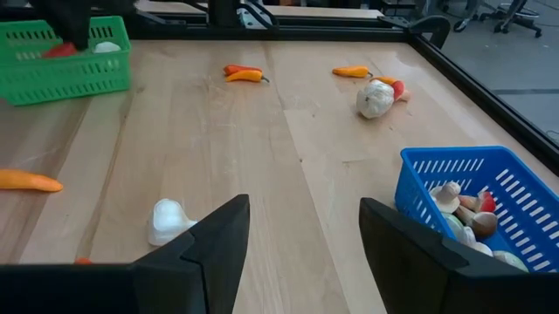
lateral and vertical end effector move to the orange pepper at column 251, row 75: Left by 5.5 cm and up by 2.5 cm
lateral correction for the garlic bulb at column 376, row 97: Right by 10.5 cm
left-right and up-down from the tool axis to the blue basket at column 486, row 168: Right by 18.7 cm and down by 4.9 cm
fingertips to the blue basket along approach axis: 15.5 cm
